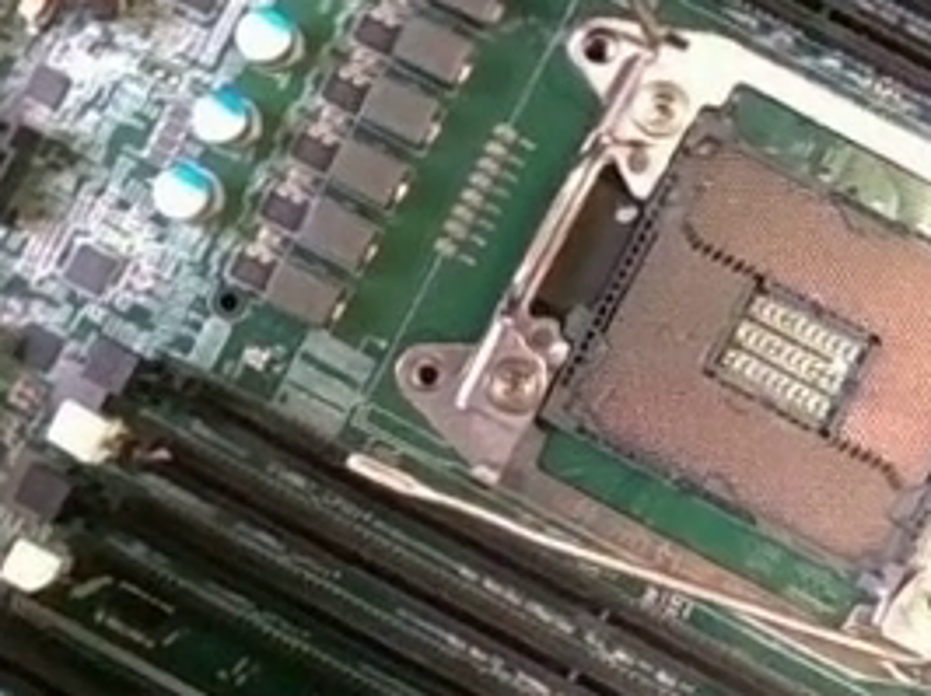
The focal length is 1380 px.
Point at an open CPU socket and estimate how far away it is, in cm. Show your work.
Location: (810, 351)
Edge pixels: (711, 501), (907, 122)
Apparent size = √((907 - 711)² + (501 - 122)²) = 427 px
Real size ≈ 6.4 cm
Depth = focal length · real size / apparent size = 1380 · 6.4 / 427 = 20.7 cm
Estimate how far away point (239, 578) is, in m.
0.208
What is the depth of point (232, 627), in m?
0.207
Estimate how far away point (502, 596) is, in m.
0.209
